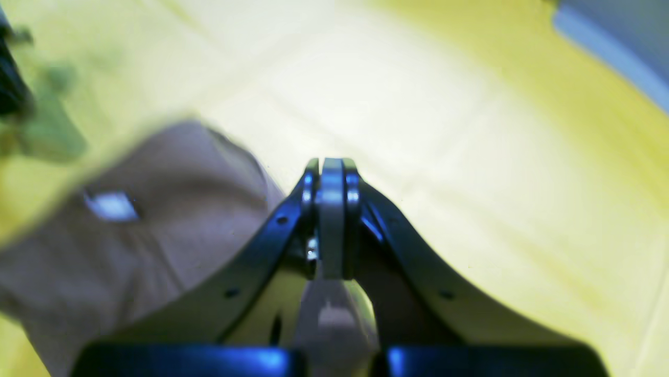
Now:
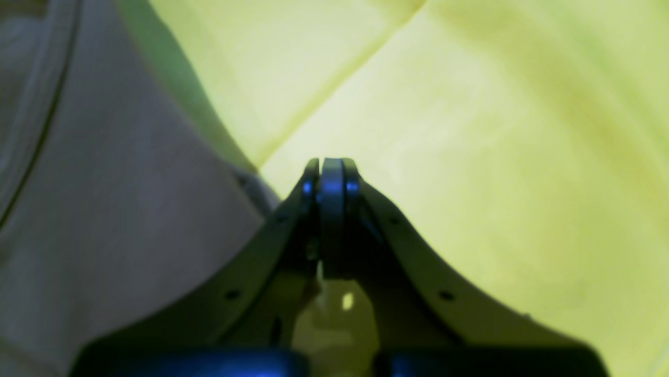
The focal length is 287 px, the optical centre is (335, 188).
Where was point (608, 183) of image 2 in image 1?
[536, 282]
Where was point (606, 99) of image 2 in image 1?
[523, 234]
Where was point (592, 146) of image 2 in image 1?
[522, 260]
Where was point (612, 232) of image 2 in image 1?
[546, 312]
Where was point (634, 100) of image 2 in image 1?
[538, 233]
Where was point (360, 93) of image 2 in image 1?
hidden
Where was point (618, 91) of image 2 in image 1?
[528, 229]
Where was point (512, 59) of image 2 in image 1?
[468, 214]
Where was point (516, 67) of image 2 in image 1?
[471, 218]
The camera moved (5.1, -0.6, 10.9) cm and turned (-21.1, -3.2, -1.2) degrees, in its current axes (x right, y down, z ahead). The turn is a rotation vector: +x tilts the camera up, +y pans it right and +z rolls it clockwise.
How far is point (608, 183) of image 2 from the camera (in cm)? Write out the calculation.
In image 1: (536, 282)
Lens distortion: small
Corrected for the turn = (536, 282) rotated by (21.1, 3.2, 1.2) degrees = (548, 179)
Disparity in x = 548 - 608 = -60 px
Pixels from centre = 548 - 335 = 213 px
Depth = (focal length * move right - pixels from centre * move ahead) / disparity = (287 * 5.1 - 213 * 10.9) / (-60) = (1463.7 - 2321.7) / (-60) = -858 / (-60) = 14.3 cm
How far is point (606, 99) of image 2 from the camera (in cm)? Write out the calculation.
In image 1: (523, 234)
Lens distortion: small
Corrected for the turn = (523, 234) rotated by (21.1, 3.2, 1.2) degrees = (548, 131)
Disparity in x = 548 - 606 = -58 px
Pixels from centre = 548 - 335 = 213 px
Depth = (focal length * move right - pixels from centre * move ahead) / disparity = (287 * 5.1 - 213 * 10.9) / (-58) = (1463.7 - 2321.7) / (-58) = -858 / (-58) = 14.8 cm
